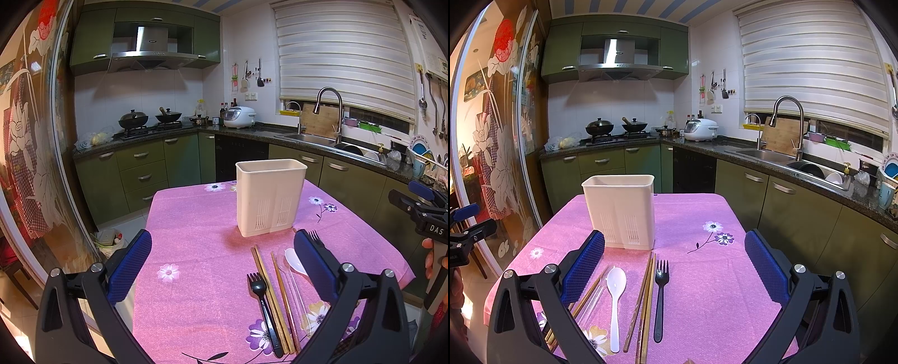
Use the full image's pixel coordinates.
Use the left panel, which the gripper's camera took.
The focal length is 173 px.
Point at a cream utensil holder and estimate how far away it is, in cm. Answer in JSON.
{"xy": [271, 196], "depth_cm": 33.5}
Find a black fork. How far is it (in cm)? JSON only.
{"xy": [263, 305], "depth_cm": 21.7}
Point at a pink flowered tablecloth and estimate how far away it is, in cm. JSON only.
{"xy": [196, 238], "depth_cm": 37.5}
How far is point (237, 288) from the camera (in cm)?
25.4
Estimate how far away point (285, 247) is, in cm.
33.7
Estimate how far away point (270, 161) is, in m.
0.370
